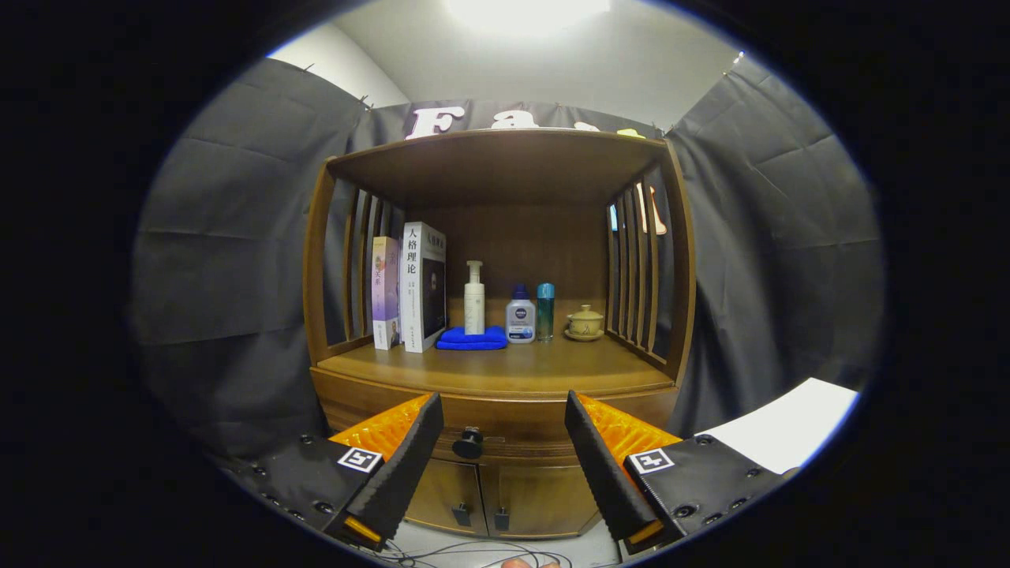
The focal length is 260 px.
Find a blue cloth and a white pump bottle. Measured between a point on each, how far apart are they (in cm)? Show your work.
Blue cloth: pixel (454, 340), depth ≈ 47.8 cm
White pump bottle: pixel (475, 289), depth ≈ 54.0 cm
Offset across the image ≈ 11.8 cm
Depth offset = 54.0 − 47.8 = 6.2 cm
Total distance = √(offset across the image² + depth offset²) = √(11.8² + 6.2²) = 13.3 cm
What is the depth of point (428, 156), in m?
0.350
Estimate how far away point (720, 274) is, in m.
0.805
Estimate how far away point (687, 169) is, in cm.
101.7
